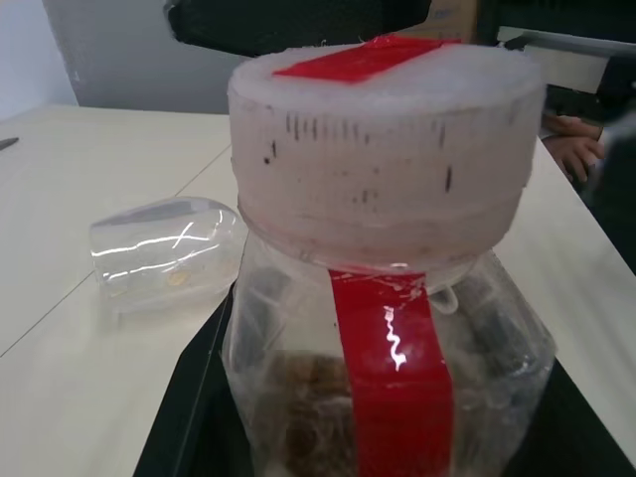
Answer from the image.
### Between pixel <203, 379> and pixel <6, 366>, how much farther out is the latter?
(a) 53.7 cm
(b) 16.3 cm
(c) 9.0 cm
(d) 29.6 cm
(b)

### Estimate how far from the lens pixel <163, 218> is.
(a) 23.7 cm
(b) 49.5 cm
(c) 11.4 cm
(a)

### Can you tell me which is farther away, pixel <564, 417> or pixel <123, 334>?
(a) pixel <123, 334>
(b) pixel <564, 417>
(a)

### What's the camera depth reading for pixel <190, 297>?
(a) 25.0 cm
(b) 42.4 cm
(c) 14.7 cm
(a)

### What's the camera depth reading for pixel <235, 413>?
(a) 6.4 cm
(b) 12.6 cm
(a)

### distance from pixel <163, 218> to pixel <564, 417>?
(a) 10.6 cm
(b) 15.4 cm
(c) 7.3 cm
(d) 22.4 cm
(d)

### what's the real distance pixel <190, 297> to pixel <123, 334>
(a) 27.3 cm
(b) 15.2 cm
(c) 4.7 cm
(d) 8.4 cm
(c)

